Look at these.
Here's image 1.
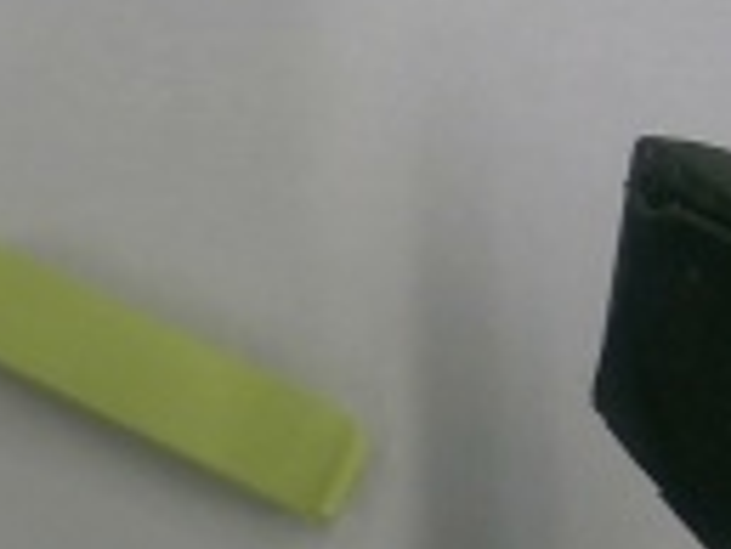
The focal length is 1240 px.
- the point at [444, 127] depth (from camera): 164 mm
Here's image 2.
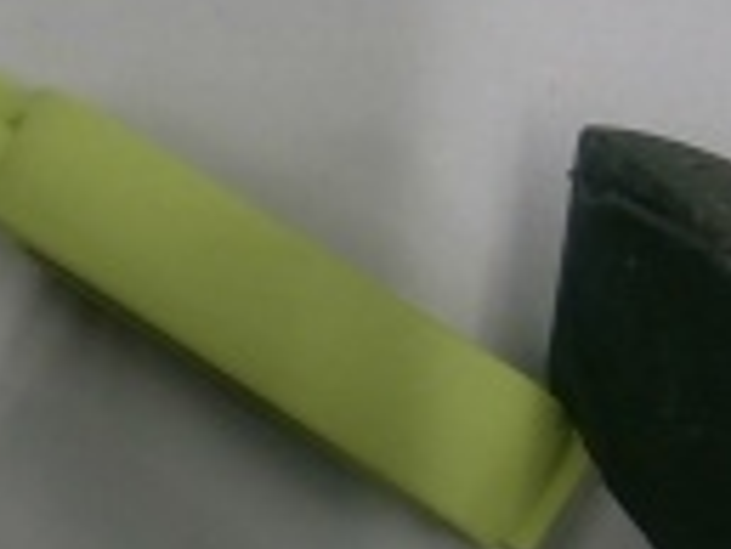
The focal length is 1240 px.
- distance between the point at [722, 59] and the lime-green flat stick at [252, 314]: 50 mm
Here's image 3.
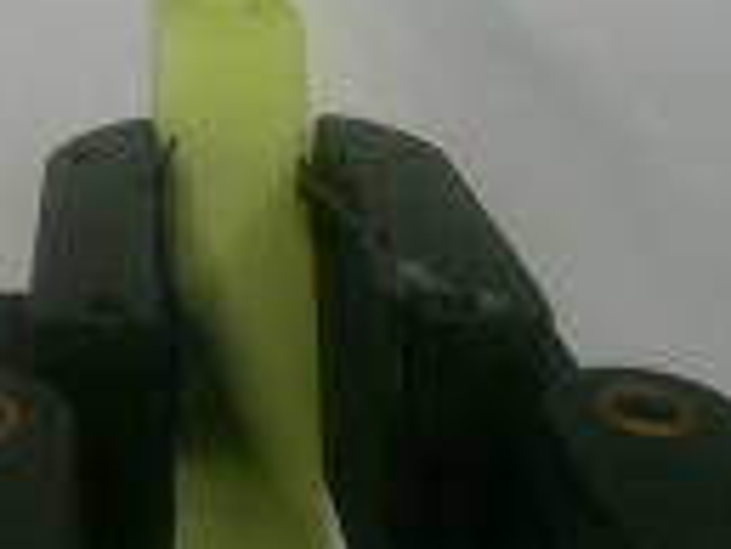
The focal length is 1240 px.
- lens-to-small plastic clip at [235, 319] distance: 94 mm
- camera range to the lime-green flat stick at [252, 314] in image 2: 99 mm
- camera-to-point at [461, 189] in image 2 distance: 114 mm
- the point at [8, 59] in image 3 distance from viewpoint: 151 mm
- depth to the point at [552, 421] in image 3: 76 mm
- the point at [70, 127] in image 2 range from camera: 102 mm
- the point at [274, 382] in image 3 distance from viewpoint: 94 mm
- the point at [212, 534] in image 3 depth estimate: 92 mm
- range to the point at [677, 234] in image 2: 83 mm
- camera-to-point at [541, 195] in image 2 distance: 114 mm
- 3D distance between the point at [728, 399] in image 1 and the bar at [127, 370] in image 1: 73 mm
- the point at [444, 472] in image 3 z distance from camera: 80 mm
